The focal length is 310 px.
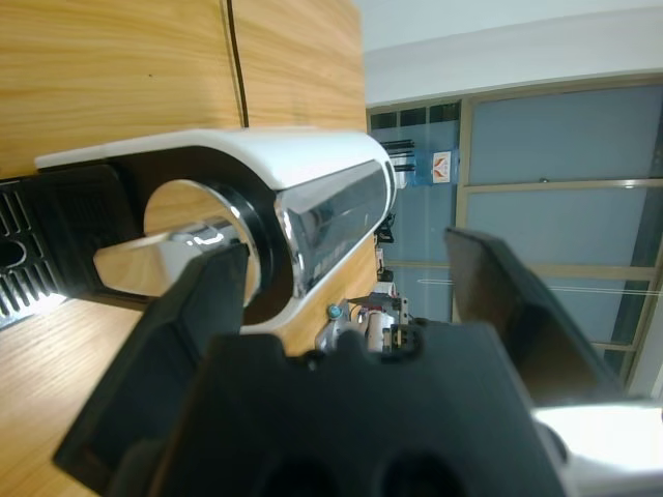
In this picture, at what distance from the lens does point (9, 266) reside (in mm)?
182

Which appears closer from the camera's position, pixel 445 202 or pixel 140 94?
pixel 140 94

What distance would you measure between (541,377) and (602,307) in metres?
2.58

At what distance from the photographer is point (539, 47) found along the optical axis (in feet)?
5.15

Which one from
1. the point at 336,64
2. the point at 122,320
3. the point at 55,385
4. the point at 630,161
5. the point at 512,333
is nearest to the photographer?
the point at 512,333

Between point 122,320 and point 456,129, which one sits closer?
point 122,320

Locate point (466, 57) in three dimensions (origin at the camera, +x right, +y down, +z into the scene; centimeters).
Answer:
(71.6, -117.9, 170.5)

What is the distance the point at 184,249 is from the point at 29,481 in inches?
9.70

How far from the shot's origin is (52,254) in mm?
202

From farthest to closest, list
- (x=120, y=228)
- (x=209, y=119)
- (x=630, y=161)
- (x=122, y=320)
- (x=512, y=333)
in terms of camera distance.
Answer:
1. (x=630, y=161)
2. (x=209, y=119)
3. (x=122, y=320)
4. (x=120, y=228)
5. (x=512, y=333)

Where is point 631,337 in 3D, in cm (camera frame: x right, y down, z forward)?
(195.6, 45.8, 201.2)

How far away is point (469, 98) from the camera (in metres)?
1.85

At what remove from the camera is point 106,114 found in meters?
0.25

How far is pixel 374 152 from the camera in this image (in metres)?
0.25

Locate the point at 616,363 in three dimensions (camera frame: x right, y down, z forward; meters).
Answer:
(1.915, 0.657, 2.077)

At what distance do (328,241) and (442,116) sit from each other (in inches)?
83.25

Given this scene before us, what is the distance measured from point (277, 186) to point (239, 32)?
39.6 cm

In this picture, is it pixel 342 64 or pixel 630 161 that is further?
pixel 630 161

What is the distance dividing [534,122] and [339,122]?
1.62 m

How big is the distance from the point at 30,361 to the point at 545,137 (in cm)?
227.4

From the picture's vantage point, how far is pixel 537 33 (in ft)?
5.09

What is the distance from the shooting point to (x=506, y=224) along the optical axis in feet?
6.64

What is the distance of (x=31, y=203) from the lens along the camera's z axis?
0.19m
